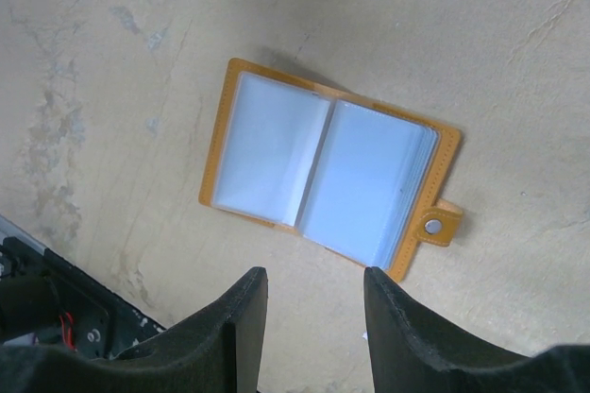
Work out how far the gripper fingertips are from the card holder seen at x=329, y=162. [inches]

approx. 5.2 inches

